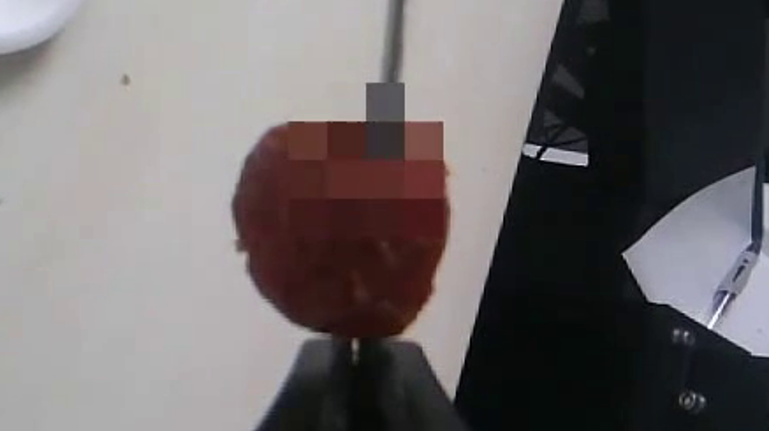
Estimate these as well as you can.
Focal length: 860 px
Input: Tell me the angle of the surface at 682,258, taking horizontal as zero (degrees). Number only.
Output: 2
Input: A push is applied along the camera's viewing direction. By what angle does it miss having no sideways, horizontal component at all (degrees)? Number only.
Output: 36
